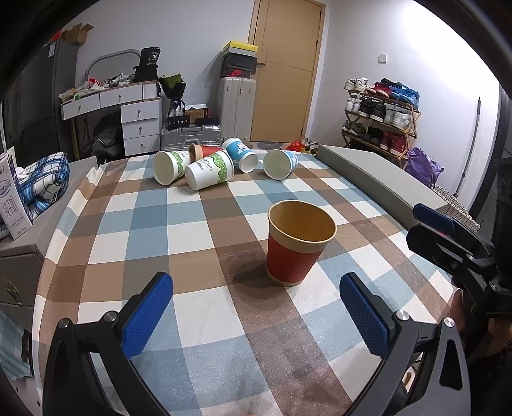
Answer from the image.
Which is the more faraway one, the red paper cup or the grey padded bench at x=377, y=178?
A. the red paper cup B. the grey padded bench

B.

Can you tell how far the checked tablecloth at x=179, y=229 is from the camera?
A. 0.408 metres B. 0.277 metres C. 0.188 metres D. 0.600 metres

B.

What is the maximum extent of the red paper cup?
A. 0.016 metres B. 0.094 metres C. 0.029 metres D. 0.052 metres

B.

